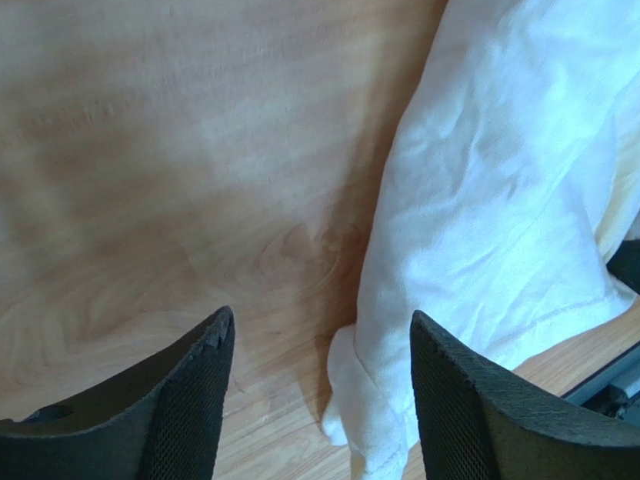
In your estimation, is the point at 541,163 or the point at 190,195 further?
the point at 541,163

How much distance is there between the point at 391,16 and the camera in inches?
6.16

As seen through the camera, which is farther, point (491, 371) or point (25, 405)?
point (25, 405)

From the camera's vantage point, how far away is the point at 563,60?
168 mm

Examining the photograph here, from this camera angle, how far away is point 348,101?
0.525ft

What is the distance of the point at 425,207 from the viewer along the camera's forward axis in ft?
0.553

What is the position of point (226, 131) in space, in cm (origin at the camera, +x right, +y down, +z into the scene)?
(-2.7, -3.1, 14.5)

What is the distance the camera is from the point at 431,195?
0.552ft

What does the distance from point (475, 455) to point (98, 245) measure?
0.361 feet

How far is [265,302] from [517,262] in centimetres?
10.3

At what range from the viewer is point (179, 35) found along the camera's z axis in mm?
131

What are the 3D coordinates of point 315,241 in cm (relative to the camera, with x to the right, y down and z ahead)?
(-0.2, 0.1, 17.3)

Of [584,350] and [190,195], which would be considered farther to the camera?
[584,350]

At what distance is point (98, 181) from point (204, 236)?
0.034 meters

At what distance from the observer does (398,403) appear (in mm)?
186

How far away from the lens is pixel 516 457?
0.066 meters

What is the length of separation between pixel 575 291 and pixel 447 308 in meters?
0.080

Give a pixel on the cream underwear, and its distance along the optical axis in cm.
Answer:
[518, 185], 17.7 cm
